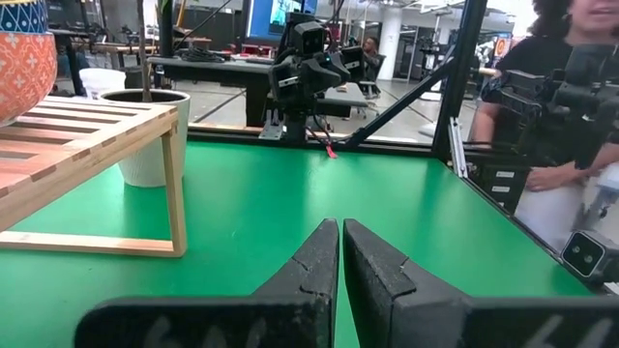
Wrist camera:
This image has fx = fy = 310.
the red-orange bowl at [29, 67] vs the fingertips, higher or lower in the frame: Higher.
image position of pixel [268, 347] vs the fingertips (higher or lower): Lower.
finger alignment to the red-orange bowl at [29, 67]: Left by 18 centimeters, up by 5 centimeters.
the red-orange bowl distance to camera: 18 centimeters.
